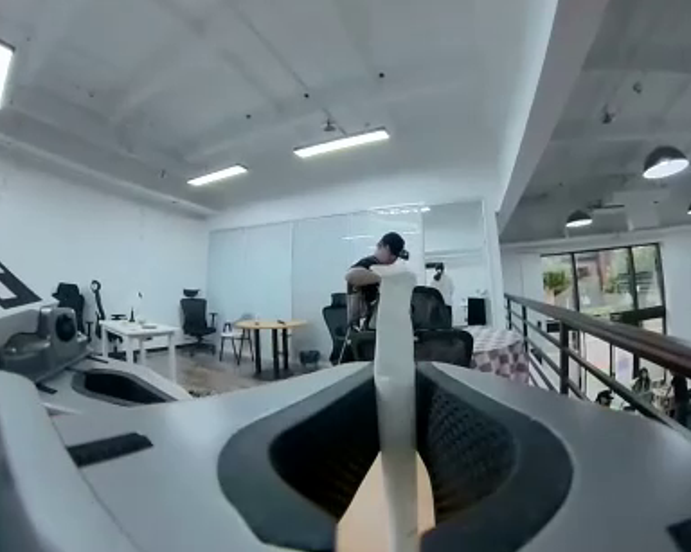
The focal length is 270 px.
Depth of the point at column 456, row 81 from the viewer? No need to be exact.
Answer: 2.6 m
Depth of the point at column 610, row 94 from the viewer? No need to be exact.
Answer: 1.9 m
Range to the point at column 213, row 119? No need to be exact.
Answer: 3.8 m
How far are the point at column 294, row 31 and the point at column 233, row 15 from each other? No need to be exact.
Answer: 0.7 m
